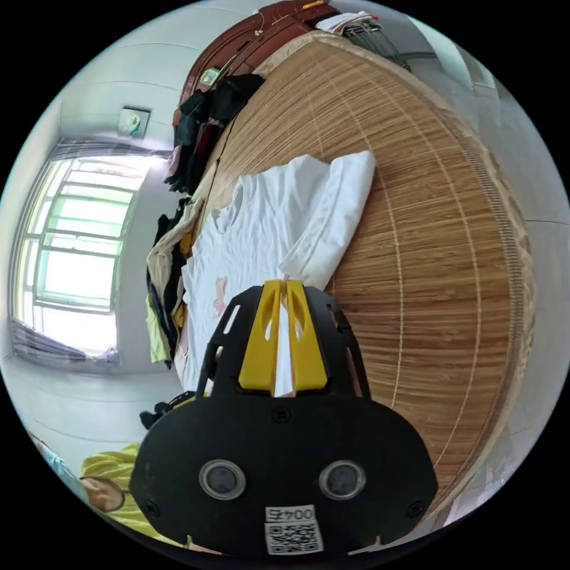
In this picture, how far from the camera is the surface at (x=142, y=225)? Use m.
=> 1.399 m
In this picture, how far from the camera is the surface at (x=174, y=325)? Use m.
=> 0.684 m
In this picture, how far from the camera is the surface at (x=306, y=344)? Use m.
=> 0.075 m
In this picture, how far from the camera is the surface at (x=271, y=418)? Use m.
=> 0.044 m
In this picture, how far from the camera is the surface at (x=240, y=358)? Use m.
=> 0.068 m
